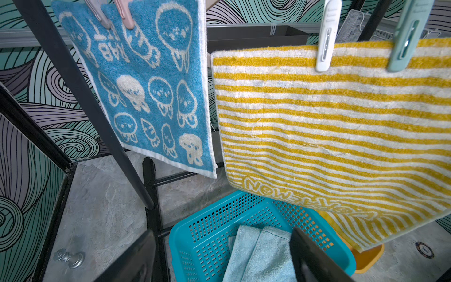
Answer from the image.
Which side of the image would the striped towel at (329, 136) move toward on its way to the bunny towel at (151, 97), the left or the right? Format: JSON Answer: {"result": "left"}
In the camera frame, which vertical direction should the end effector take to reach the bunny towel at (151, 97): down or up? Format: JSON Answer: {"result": "up"}
